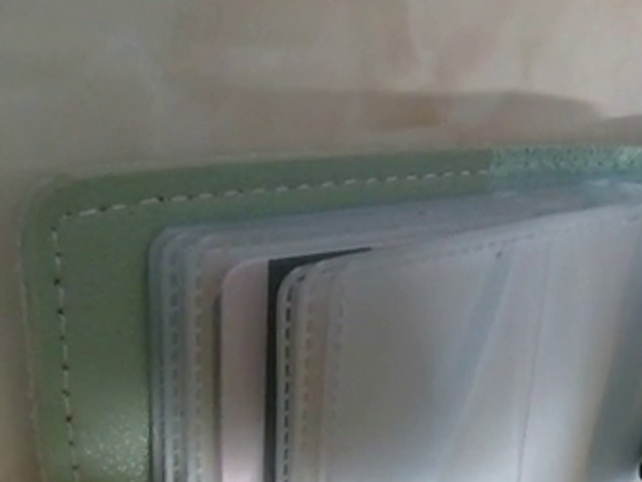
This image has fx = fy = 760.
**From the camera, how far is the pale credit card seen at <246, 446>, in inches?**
About 3.4 in.

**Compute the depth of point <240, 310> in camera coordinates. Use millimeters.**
It's roughly 80 mm from the lens.

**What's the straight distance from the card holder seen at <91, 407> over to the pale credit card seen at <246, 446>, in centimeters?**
The distance is about 1.7 cm.

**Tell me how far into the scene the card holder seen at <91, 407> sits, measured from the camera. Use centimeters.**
8.3 cm from the camera.

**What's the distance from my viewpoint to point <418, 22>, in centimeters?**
I'd say 9.4 cm.

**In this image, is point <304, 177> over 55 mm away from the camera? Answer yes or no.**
yes

